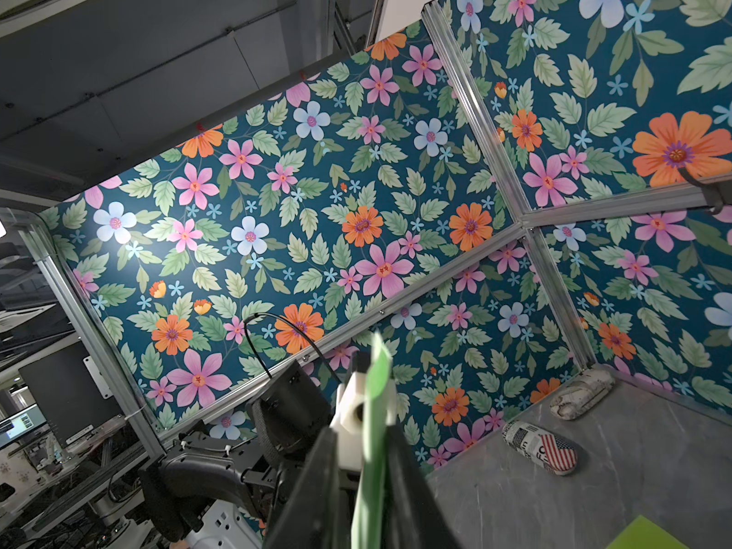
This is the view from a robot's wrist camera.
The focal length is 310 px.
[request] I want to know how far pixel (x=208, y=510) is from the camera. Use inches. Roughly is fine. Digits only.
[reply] 17
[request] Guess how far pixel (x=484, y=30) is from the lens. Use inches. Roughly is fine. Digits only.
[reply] 26
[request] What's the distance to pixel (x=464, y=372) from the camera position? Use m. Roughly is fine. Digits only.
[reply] 0.85
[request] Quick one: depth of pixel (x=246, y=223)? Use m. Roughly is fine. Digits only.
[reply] 0.72
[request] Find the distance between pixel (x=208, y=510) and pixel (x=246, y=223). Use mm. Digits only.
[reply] 521
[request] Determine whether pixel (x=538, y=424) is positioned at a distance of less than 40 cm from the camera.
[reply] No.
